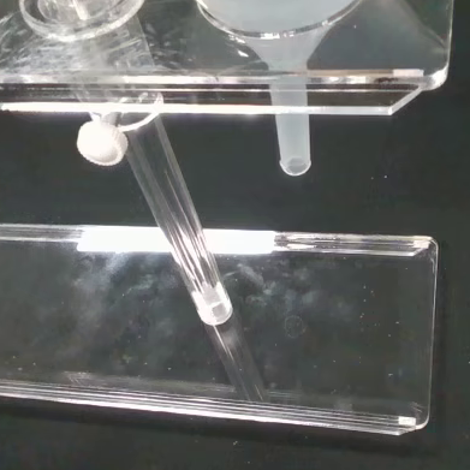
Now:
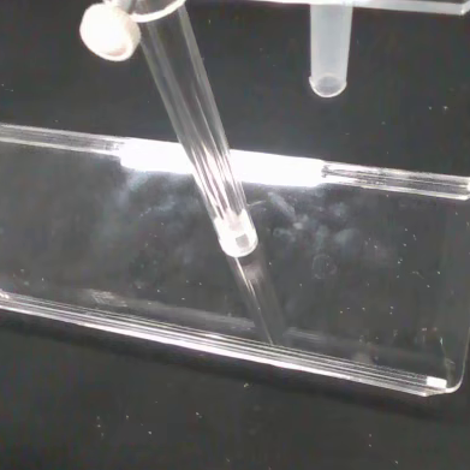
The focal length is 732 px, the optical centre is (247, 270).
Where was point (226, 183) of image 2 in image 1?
[201, 259]
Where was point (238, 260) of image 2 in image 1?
[216, 328]
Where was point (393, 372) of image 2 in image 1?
[367, 415]
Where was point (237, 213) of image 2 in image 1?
[212, 285]
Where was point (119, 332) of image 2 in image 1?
[112, 405]
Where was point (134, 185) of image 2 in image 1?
[113, 269]
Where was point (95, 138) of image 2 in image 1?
[73, 229]
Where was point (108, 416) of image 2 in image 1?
out of view
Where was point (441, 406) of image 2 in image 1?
[414, 442]
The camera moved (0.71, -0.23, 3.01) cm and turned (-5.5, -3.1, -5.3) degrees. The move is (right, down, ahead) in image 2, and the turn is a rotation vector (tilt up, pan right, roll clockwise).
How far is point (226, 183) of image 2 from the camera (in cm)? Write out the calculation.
Match in image 1: (201, 259)
Lens distortion: small
Without the rotation = (201, 259) rotated by (5.5, 3.1, 5.3) degrees = (245, 186)
Shift in x = 245 - 226 = 19 px
Pixels from centre = 245 - 247 = -2 px
Depth = (focal length · move right - pixels from centre · move ahead) / shift = (732 · 0.71 - (-2) · 3.01) / 19 = (519.72 - (-6.02)) / 19 = 525.74 / 19 = 27.7 cm
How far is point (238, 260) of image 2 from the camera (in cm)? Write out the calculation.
Match in image 1: (216, 328)
Lens distortion: small
Without the rotation = (216, 328) rotated by (5.5, 3.1, 5.3) degrees = (254, 256)
Shift in x = 254 - 238 = 16 px
Pixels from centre = 254 - 247 = 7 px
Depth = (focal length · move right - pixels from centre · move ahead) / shift = (732 · 0.71 - 7 · 3.01) / 16 = (519.72 - 21.07) / 16 = 498.65 / 16 = 31.2 cm
